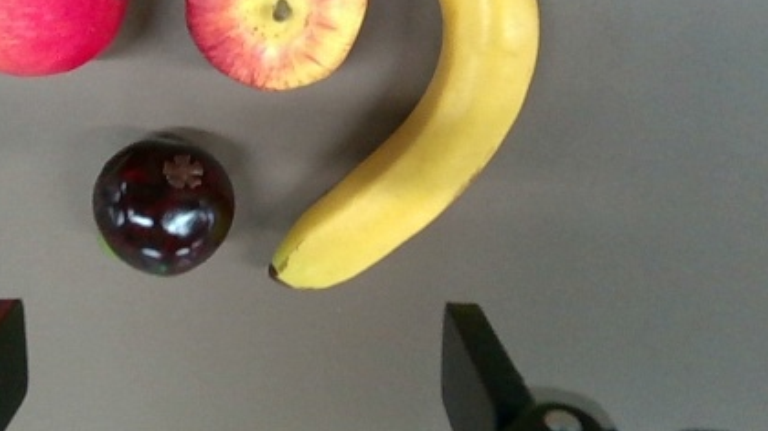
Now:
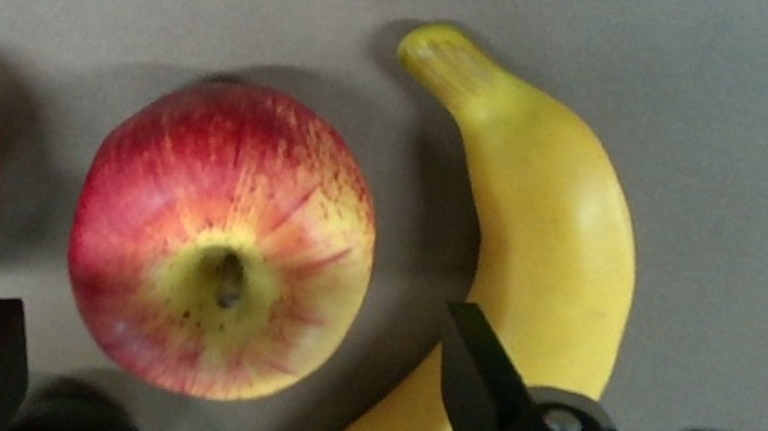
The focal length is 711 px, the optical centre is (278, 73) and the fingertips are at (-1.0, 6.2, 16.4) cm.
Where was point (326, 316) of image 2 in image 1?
[338, 24]
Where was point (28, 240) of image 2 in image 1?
[140, 36]
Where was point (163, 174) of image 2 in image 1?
out of view
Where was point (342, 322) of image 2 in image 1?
[348, 30]
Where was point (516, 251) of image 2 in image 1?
[460, 15]
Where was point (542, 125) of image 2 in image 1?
out of view
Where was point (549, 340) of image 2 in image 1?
[481, 73]
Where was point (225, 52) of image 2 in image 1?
out of view
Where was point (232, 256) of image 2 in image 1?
out of view
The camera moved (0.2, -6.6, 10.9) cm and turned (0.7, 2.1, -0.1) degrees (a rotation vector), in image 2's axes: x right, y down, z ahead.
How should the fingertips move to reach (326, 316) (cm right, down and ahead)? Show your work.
Match in image 1: (338, 24)
Lens distortion: small
Without the rotation = (338, 24) rotated by (-0.7, -2.1, 0.1) degrees = (312, 33)
Disparity in y = 33 − 316 = -283 px
Pixels from centre = 33 − 73 = -40 px
Depth = (focal length × move down − pixels from centre × move ahead) ÷ disparity = (711 × (-6.6) − (-40) × 10.9) ÷ (-283) = (-4692.6 − (-436)) ÷ (-283) = -4256.6 ÷ (-283) = 15.0 cm
Right of the camera = (x − centre x) × depth ÷ focal length = (326 − 278) × 15.0 ÷ 711 = 1.0 cm
Down from the camera = (y − centre y) × depth ÷ focal length = (316 − 73) × 15.0 ÷ 711 = 5.1 cm
From the fingertips = (right, down, depth) − fingertips = (1.0, 5.1, 15.0) − (-1.0, 6.2, 16.4) = (2.0, -1.1, -1.4) cm
Between the fingers? maybe
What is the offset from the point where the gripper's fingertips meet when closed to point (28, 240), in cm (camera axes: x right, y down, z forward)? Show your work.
Match in image 1: (140, 36)
Lens distortion: small
Without the rotation = (140, 36) rotated by (-0.7, -2.1, 0.1) degrees = (113, 44)
Disparity in y = 44 − 240 = -196 px
Pixels from centre = 44 − 73 = -29 px
Depth = (focal length × move down − pixels from centre × move ahead) ÷ disparity = (711 × (-6.6) − (-29) × 10.9) ÷ (-196) = (-4692.6 − (-316.1)) ÷ (-196) = -4376.5 ÷ (-196) = 22.3 cm
Right of the camera = (x − centre x) × depth ÷ focal length = (28 − 278) × 22.3 ÷ 711 = -7.8 cm
Down from the camera = (y − centre y) × depth ÷ focal length = (240 − 73) × 22.3 ÷ 711 = 5.2 cm
From the fingertips = (right, down, depth) − fingertips = (-7.8, 5.2, 22.3) − (-1.0, 6.2, 16.4) = (-6.8, -1.0, 5.9) cm
Between the fingers? no
